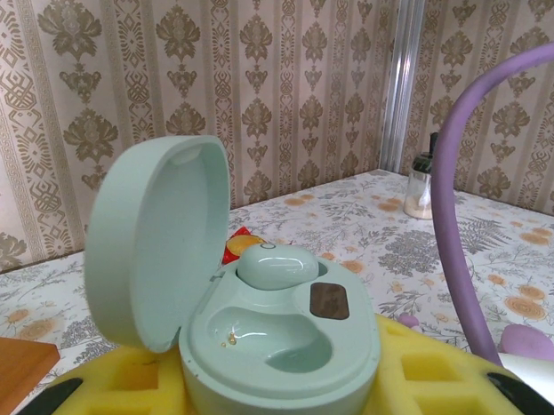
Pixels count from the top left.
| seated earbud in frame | Yes |
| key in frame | No |
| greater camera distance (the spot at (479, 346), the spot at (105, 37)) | spot at (105, 37) |
